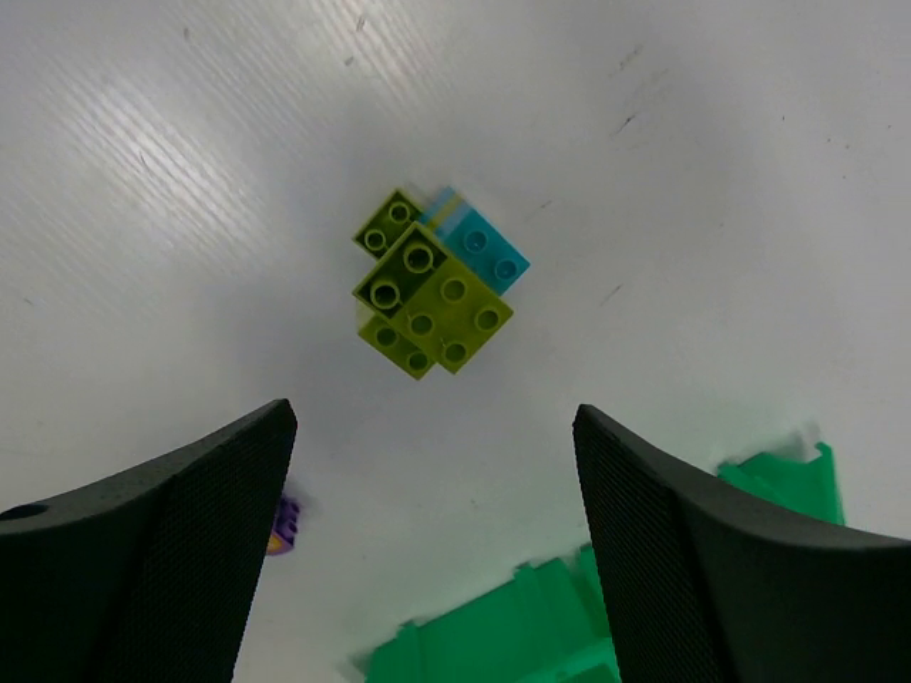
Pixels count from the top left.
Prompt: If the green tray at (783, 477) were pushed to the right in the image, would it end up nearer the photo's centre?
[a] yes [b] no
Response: b

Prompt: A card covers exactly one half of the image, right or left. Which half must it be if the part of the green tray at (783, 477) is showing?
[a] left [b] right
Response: a

